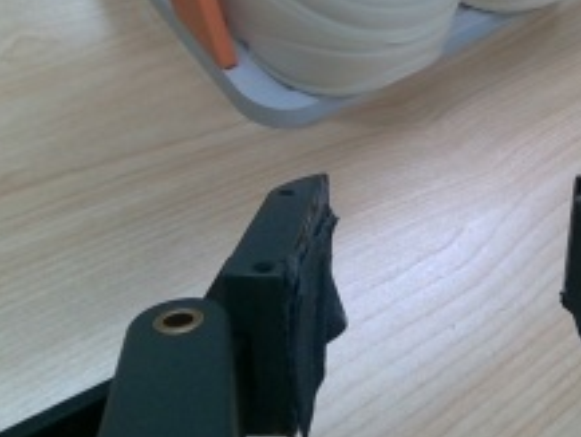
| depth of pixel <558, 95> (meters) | 0.26 |
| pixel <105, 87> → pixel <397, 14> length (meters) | 0.12 |
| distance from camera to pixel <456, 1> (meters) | 0.21 |
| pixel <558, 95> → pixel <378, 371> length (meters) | 0.16 |
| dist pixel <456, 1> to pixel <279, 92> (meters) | 0.08 |
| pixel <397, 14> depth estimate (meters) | 0.20 |
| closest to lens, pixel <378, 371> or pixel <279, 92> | pixel <378, 371> |
